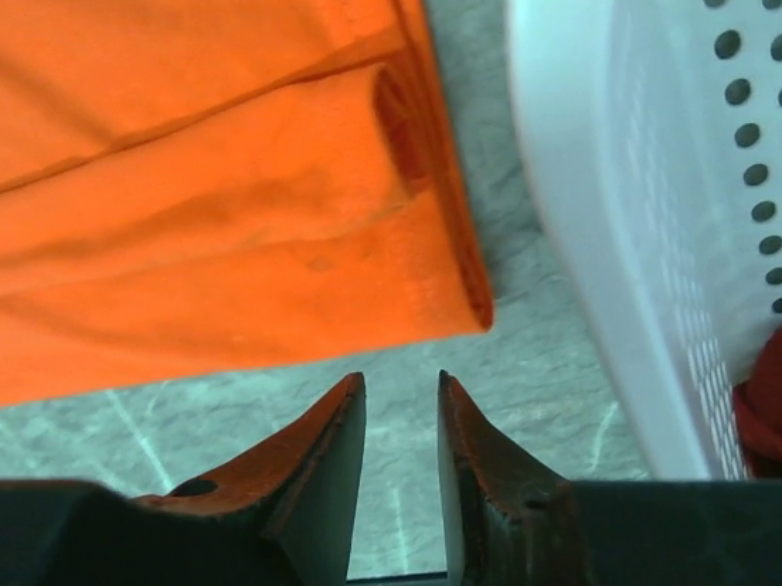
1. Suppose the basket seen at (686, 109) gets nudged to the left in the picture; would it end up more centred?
yes
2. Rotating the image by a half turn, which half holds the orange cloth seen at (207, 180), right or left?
right
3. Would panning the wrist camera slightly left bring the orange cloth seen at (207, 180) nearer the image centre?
yes
